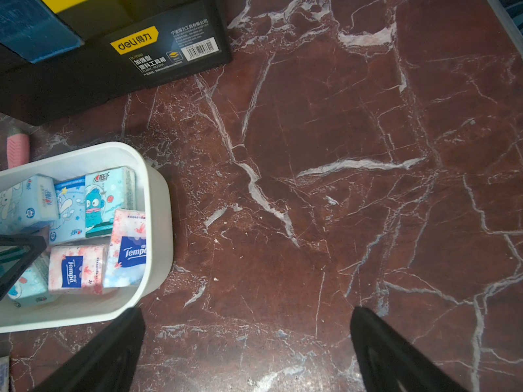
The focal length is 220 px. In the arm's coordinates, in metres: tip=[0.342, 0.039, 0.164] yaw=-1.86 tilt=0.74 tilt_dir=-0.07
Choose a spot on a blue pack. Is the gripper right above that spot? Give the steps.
Blue pack: pixel (67, 229)
Where the gripper would land: (274, 280)
Gap right in the image ≈ -0.248 m
Gap up in the image ≈ 0.050 m
Image right, in the arm's axes = (cos(yaw), sin(yaw)) = (cos(-1.86), sin(-1.86)) = (-0.285, -0.958)
Image up, in the arm's axes = (-sin(yaw), cos(yaw)) = (0.958, -0.285)
Move = gap right × image right + gap up × image up = -0.248 × (-0.285, -0.958) + 0.050 × (0.958, -0.285) = (0.119, 0.223) m
Target = tip + move = (0.342, 0.039) + (0.119, 0.223) = (0.461, 0.262) m
Length of the move = √(0.119² + 0.223²) = 0.253 m
Lined up (within 0.02 m)? 0.253 ≥ 0.02, so no
